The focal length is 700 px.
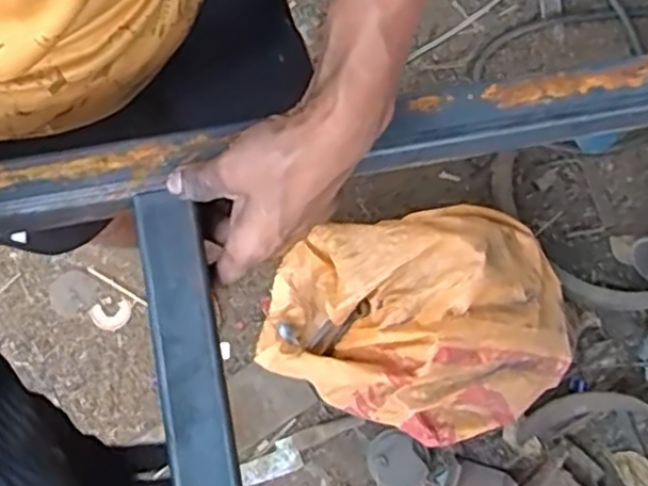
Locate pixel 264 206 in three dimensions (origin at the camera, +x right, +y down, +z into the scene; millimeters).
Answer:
(-34, -21, 399)

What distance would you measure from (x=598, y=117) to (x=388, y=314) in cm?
64.0

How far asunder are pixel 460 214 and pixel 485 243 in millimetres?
65

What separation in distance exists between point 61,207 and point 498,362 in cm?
81.2

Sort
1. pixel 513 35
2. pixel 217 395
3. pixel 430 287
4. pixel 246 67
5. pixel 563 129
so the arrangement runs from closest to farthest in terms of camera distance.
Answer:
pixel 217 395 → pixel 563 129 → pixel 246 67 → pixel 430 287 → pixel 513 35

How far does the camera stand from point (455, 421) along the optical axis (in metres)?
1.104

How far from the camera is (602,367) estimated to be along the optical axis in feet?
4.252

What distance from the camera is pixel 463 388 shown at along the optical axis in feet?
3.617

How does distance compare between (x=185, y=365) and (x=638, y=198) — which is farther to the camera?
(x=638, y=198)

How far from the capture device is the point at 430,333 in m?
1.030

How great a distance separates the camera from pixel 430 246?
1.034 m

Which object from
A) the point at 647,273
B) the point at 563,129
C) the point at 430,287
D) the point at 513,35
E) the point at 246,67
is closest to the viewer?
the point at 563,129

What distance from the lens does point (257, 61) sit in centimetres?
61.2

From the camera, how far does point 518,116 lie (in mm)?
469

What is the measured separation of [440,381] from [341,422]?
251 mm

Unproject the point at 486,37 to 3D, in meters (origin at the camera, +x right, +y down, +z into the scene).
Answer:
(0.335, -0.425, 1.477)

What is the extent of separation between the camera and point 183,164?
444 mm

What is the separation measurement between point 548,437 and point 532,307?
0.955 feet

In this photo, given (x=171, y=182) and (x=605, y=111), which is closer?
(x=171, y=182)

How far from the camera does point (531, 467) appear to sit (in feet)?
4.060

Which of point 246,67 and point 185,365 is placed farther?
point 246,67

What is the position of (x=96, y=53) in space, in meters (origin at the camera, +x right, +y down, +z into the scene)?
(-0.150, -0.125, 0.455)

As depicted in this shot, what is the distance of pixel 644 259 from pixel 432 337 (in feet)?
1.736
